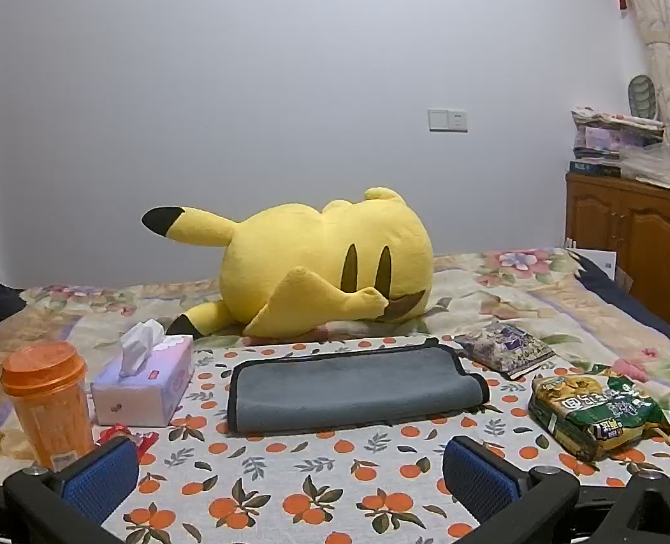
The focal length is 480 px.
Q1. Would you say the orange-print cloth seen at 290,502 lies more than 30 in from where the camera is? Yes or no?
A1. No.

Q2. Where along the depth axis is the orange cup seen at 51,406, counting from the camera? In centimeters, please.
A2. 33.4

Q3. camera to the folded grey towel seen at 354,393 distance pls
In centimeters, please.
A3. 54.2

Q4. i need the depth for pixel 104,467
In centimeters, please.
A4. 10.8

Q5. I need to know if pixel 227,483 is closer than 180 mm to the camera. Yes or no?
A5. No.

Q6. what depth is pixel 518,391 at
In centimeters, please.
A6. 55.8

